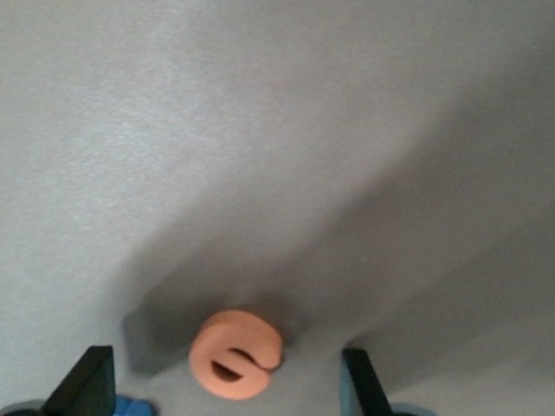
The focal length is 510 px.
- How far off is the spot at (478, 408) from whoever took this picture (centimeters)?
- I'd say 15.4 cm.
- I'd like to know which is nearer the camera: the spot at (337, 296) or the spot at (475, 41).
- It's the spot at (475, 41).
- Are the camera and the spot at (491, 182) separated by more than 8 cm?
- Yep.
- Kindly provide the distance between the spot at (405, 250) and the spot at (337, 296). Use centimeters.
- About 2.4 cm, straight-line.
- If I'm looking through this camera, how far away is the spot at (73, 407) (centimeters)?
- It's 12.4 cm away.
- From where this photo was taken, how far away is the spot at (215, 139) (centimeters)?
- About 13.9 cm from the camera.
